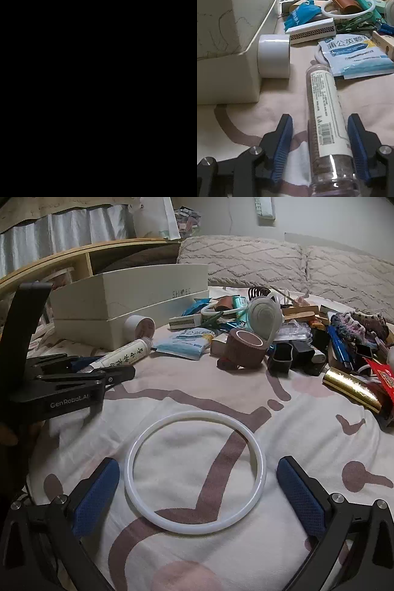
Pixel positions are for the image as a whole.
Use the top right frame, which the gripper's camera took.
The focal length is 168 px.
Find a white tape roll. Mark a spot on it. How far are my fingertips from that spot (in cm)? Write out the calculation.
Where the fingertips would meet: pixel (318, 120), depth ≈ 13.1 cm
White tape roll: pixel (274, 56), depth ≈ 14.1 cm
Ahead = object depth - fingertip depth = 14.1 - 13.1 = 1.0 cm
Right of the fingertips ≈ -3.9 cm
Down from the fingertips ≈ -5.3 cm
Straight-line distance = √(ahead² + right² + down²) = √(1.0² + (-3.9)² + (-5.3)²) = 6.7 cm
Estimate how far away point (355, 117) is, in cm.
10.7
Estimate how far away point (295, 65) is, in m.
0.18
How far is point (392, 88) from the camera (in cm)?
14.2
